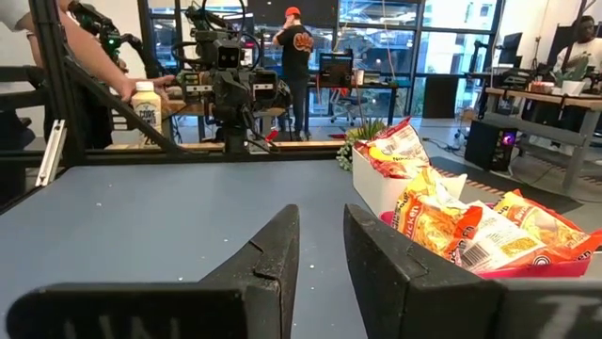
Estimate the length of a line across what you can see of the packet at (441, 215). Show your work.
True size ≈ 7.9 cm
Endpoints: (403, 192), (472, 235)
Apparent size = √((472 − 403)² + (235 − 192)²) = 81 px
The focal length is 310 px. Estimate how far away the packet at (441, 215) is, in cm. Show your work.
Distance = focal length × true size / apparent size = 310 × 7.9 / 81 = 30.2 cm
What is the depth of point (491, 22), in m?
4.233
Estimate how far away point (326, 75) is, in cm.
378.3
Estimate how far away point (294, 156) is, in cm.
81.6
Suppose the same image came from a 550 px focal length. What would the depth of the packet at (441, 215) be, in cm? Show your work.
Distance = focal length × true size / apparent size = 550 × 7.9 / 81 = 53.6 cm
